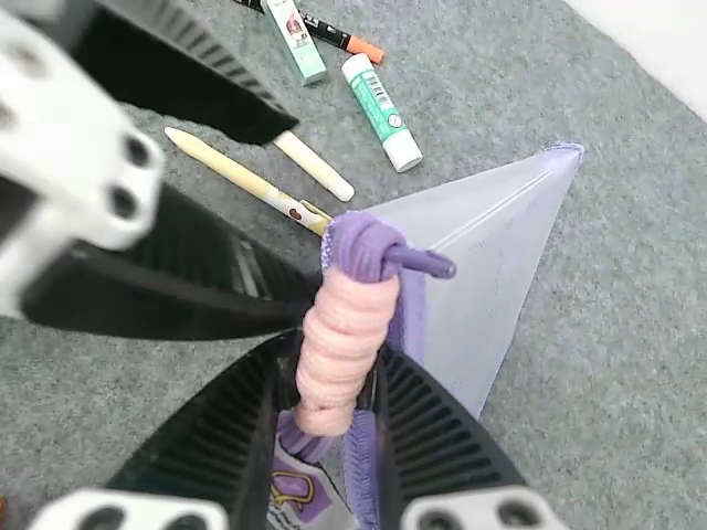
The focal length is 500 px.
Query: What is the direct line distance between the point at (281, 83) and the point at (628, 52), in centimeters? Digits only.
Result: 31.5
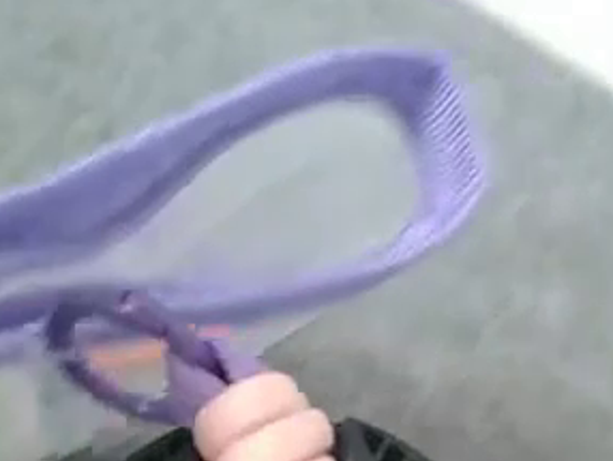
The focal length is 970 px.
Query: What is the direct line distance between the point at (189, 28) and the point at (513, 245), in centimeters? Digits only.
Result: 18.6
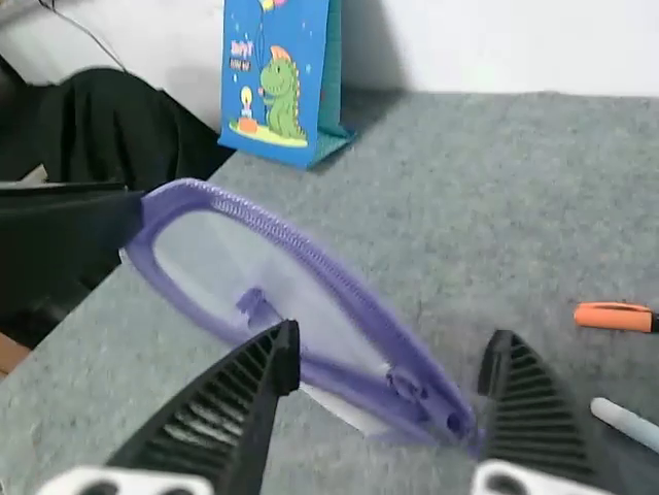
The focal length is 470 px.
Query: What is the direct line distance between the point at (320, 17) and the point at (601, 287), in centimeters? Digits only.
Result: 36.5
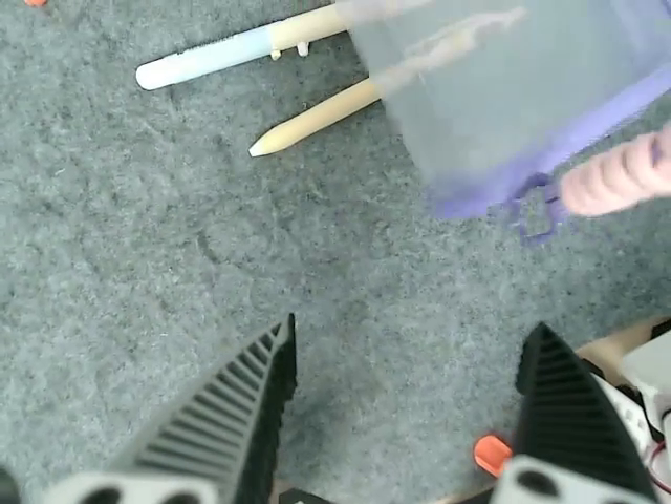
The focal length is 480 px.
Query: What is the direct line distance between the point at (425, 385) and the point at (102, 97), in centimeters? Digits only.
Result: 21.0
